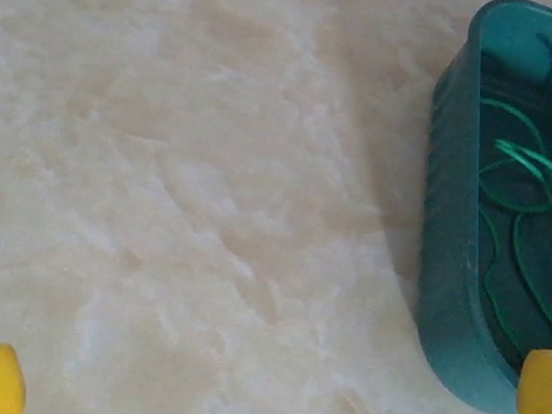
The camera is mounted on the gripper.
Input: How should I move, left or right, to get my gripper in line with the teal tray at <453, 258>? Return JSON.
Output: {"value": "right"}
